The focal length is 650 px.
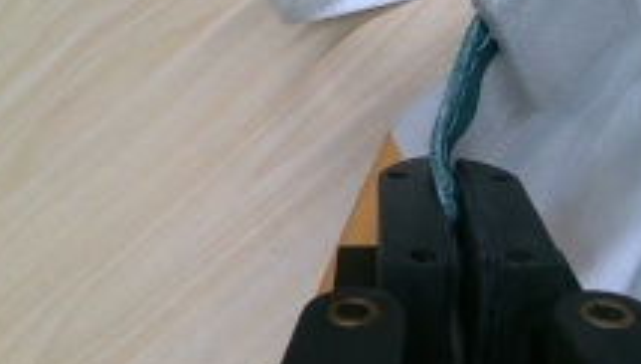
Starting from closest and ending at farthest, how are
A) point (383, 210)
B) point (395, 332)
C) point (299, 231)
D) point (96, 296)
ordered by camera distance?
point (395, 332) < point (383, 210) < point (299, 231) < point (96, 296)

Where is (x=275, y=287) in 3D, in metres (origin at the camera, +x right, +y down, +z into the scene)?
(-0.014, 0.034, 0.206)

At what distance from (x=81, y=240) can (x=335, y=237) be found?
0.095 m

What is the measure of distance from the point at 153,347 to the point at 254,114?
84mm

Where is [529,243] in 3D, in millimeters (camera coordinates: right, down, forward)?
(28, 8, 84)

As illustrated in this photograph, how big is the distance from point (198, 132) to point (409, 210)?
5.80 inches

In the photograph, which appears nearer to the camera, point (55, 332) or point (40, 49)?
point (55, 332)

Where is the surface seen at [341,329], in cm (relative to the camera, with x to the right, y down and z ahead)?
(0.2, 1.6, 7.2)

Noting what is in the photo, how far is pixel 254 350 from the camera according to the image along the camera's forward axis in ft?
0.665

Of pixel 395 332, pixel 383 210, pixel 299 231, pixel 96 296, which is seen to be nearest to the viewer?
pixel 395 332

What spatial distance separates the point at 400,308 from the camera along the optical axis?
0.074 m

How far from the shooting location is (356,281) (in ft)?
0.306

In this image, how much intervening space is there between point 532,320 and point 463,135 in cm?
4.3

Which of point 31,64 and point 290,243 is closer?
point 290,243

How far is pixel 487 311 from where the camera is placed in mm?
80

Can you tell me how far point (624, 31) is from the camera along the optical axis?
0.102 metres

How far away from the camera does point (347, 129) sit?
0.212m

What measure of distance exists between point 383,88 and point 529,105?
3.98 inches

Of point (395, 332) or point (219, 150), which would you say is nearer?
point (395, 332)

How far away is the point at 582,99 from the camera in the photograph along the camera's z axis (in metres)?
0.117

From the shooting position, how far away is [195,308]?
8.44 inches

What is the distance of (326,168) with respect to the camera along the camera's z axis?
0.211 meters

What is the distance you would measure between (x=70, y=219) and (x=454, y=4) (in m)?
0.154
